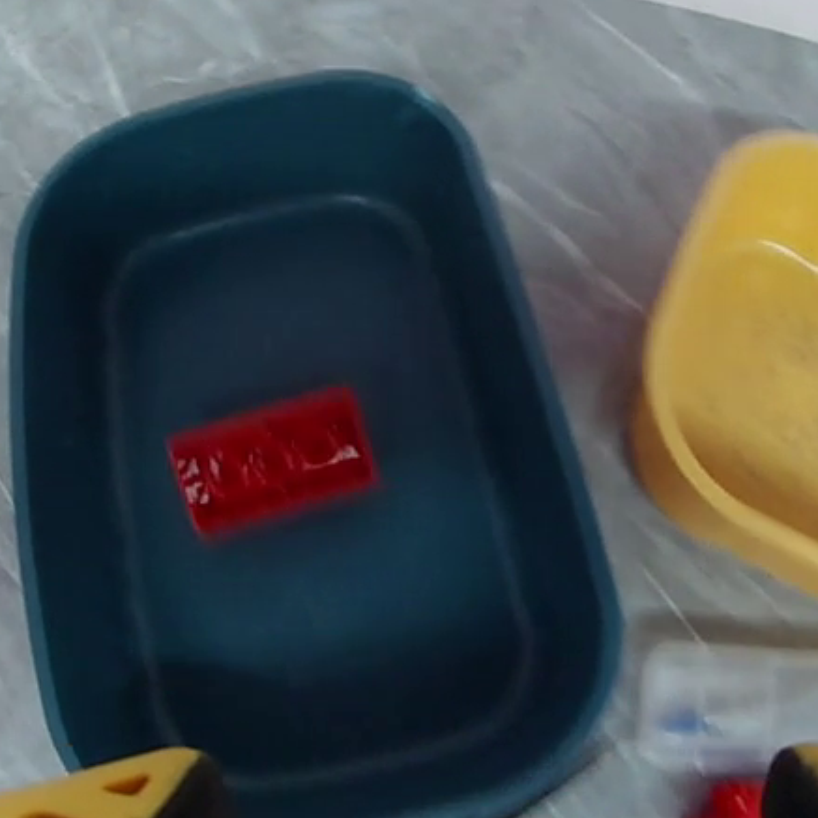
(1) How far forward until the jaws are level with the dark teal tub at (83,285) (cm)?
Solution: approx. 20 cm
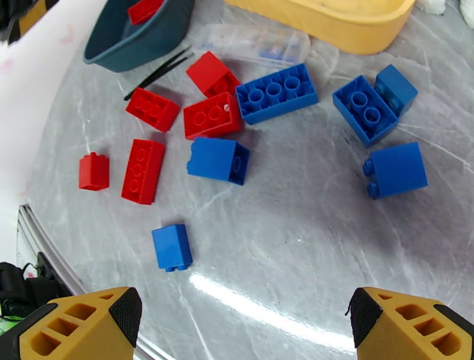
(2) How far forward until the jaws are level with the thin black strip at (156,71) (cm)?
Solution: approx. 25 cm
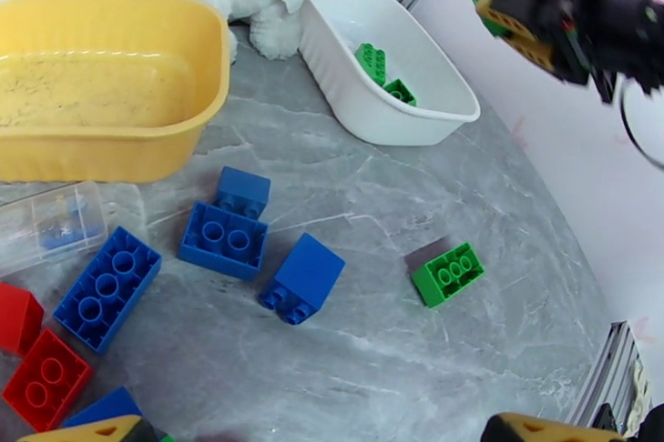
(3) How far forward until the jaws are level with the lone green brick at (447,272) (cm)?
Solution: approx. 19 cm
